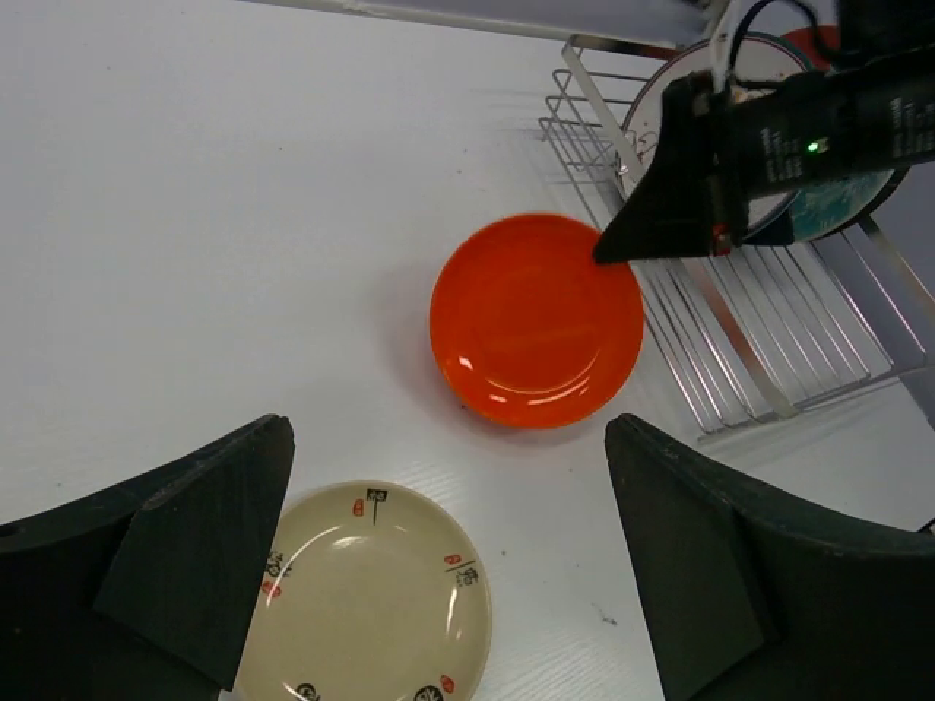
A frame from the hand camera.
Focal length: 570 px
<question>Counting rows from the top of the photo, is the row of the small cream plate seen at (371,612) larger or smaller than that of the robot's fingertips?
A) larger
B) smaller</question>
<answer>A)</answer>
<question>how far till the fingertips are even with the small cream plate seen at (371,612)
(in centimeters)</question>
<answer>1.3 cm</answer>
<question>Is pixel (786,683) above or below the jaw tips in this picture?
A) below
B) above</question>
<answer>A)</answer>
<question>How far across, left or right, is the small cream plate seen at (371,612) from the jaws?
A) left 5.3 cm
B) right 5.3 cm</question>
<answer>A)</answer>
